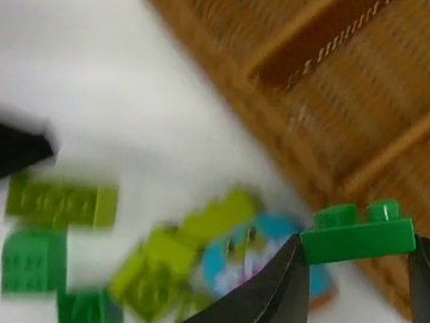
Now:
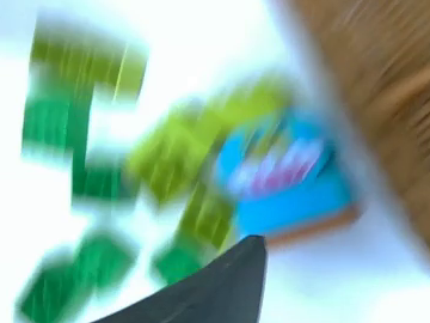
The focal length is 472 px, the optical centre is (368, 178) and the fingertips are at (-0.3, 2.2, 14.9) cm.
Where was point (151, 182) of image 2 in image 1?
[137, 301]
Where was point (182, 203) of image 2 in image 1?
[168, 316]
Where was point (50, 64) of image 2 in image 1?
[25, 215]
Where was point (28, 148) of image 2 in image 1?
[8, 300]
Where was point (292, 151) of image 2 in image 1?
[267, 251]
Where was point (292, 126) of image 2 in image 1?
[261, 230]
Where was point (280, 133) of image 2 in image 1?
[252, 237]
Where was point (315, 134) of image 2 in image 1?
[284, 234]
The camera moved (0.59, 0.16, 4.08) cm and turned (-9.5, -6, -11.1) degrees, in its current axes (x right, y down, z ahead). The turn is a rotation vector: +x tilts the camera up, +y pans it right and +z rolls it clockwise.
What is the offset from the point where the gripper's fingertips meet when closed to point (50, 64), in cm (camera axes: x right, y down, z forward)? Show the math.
Same point in image 1: (25, 215)
Lens distortion: small
Without the rotation = (25, 215) rotated by (9.5, 6, 11.1) degrees = (98, 78)
Disparity in x = 98 - 50 = 48 px
Pixels from centre = 98 - 368 = -270 px
Depth = (focal length * move right - pixels from centre * move ahead) / disparity = (472 * 0.59 - (-270) * 4.08) / 48 = (278.48 - (-1101.6)) / 48 = 1380.08 / 48 = 28.8 cm
Right of the camera ~ -19.7 cm
Down from the camera ~ -7.1 cm
Offset = (right, down, depth) - fingertips = (-19.7, -7.1, 28.8) - (-0.3, 2.2, 14.9) = (-19.4, -9.3, 13.9) cm
Between the fingers? no
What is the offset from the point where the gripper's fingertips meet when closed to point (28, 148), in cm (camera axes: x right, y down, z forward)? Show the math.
Same point in image 1: (8, 300)
Lens distortion: small
Without the rotation = (8, 300) rotated by (9.5, 6, 11.1) degrees = (78, 154)
Disparity in x = 78 - 28 = 50 px
Pixels from centre = 78 - 368 = -290 px
Depth = (focal length * move right - pixels from centre * move ahead) / disparity = (472 * 0.59 - (-290) * 4.08) / 50 = (278.48 - (-1183.2)) / 50 = 1461.68 / 50 = 29.2 cm
Right of the camera ~ -21.4 cm
Down from the camera ~ -1.8 cm
Offset = (right, down, depth) - fingertips = (-21.4, -1.8, 29.2) - (-0.3, 2.2, 14.9) = (-21.1, -4.0, 14.3) cm
Between the fingers? no
